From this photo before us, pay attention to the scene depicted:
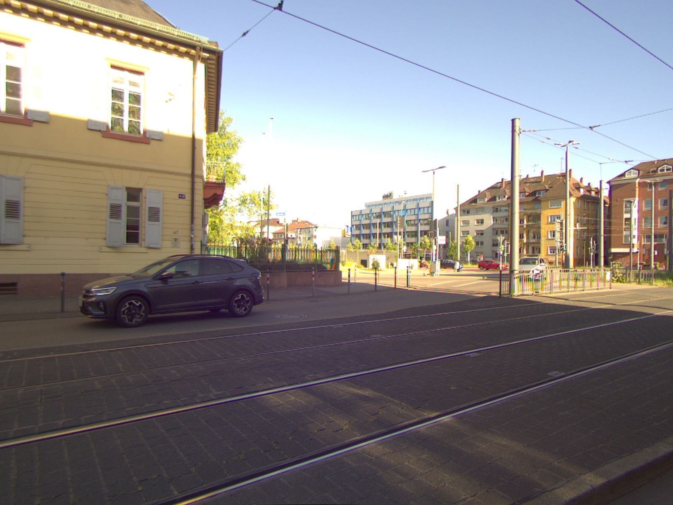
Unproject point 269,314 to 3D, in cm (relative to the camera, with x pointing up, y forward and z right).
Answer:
(-148, 1023, -168)

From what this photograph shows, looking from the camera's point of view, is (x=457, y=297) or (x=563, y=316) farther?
(x=457, y=297)

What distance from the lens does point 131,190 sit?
1629cm

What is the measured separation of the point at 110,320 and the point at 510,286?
13.1 meters

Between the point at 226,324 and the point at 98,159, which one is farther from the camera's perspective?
the point at 98,159

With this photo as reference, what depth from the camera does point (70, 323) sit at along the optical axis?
333 inches

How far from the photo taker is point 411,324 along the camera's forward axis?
855cm

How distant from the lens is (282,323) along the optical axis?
829 cm

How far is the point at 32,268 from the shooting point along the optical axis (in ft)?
41.7

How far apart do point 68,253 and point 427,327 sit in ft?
38.9

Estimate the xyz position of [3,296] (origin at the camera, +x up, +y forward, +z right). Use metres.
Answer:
(-1.27, 12.00, -10.06)

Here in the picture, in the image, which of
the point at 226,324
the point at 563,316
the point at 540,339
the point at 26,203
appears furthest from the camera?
the point at 26,203

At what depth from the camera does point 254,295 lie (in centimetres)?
1055

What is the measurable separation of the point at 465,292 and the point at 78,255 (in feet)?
46.1

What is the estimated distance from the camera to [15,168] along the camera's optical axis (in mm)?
12445

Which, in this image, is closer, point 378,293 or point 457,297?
point 457,297

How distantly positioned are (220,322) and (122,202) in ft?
26.3

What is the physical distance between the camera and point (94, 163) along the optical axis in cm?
1367

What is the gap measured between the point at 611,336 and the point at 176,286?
865cm

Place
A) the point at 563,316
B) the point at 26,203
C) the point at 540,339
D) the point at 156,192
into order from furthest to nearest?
the point at 156,192
the point at 26,203
the point at 563,316
the point at 540,339

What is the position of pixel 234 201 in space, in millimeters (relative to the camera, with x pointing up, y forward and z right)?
(7193, 60554, -15115)

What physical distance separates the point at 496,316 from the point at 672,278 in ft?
73.1

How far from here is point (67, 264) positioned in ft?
43.6
